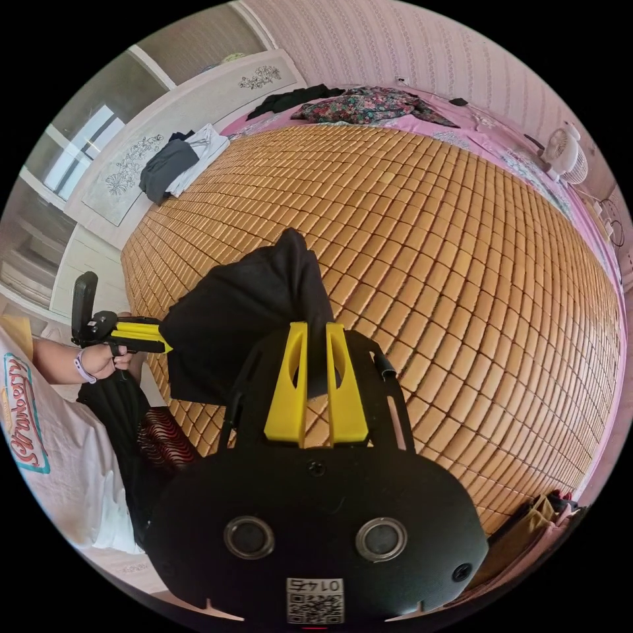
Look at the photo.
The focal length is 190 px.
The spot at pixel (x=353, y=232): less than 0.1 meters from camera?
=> no
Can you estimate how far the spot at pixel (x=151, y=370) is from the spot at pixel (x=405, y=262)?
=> 567 millimeters
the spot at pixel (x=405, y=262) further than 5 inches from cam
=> yes
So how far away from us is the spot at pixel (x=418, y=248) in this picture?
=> 235 millimeters
